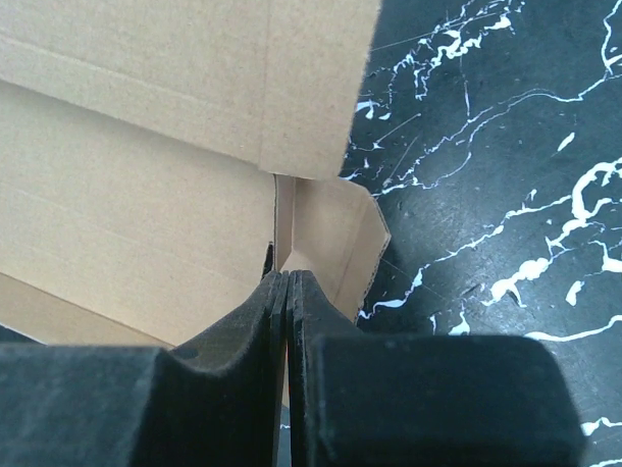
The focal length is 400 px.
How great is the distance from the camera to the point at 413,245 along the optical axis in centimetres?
20.2

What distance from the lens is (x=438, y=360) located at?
0.033 meters

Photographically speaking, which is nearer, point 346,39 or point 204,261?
point 346,39

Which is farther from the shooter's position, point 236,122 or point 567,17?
point 567,17

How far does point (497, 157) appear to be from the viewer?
0.193 metres

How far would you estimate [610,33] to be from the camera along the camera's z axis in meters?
0.183

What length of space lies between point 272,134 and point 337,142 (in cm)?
1.9

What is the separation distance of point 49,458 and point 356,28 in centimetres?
8.9

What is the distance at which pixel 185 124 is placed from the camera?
121mm

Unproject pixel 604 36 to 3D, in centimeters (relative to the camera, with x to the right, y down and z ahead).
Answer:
(13.5, -9.1, 18.4)

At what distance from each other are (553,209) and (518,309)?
4.9cm

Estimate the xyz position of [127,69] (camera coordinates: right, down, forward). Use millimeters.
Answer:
(-55, -49, 119)

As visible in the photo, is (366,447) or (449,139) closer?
(366,447)

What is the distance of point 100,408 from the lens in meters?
0.031

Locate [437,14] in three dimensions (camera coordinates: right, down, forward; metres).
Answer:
(0.066, -0.114, 0.207)

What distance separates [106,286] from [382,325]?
15.0 centimetres

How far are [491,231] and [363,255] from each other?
0.063 meters

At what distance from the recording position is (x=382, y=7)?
0.217 meters

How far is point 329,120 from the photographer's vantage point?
10.2 centimetres

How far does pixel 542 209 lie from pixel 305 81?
0.142m

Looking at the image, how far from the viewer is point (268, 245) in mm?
178

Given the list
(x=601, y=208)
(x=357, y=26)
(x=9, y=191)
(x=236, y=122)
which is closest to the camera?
(x=357, y=26)

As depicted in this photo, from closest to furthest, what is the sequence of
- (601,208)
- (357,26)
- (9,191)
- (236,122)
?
(357,26) → (236,122) → (601,208) → (9,191)
